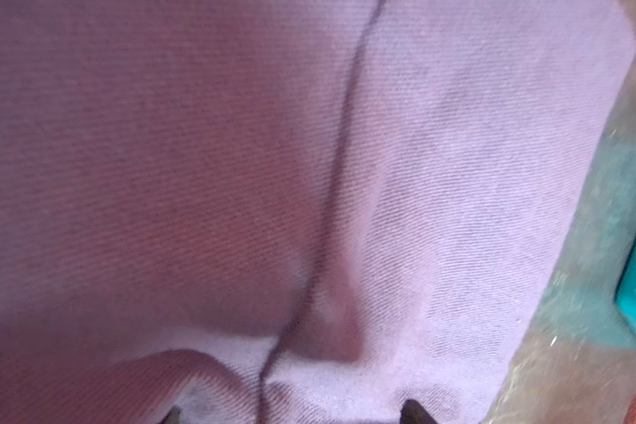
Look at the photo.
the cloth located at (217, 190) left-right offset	Left: 2.2 cm
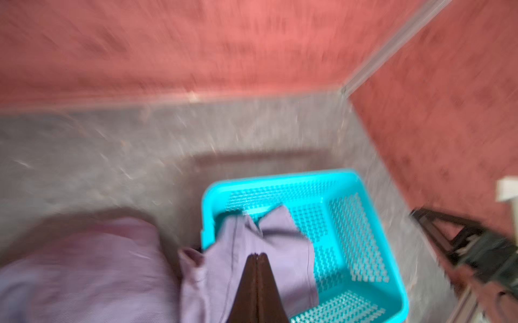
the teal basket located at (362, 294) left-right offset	Right: 21.9 cm
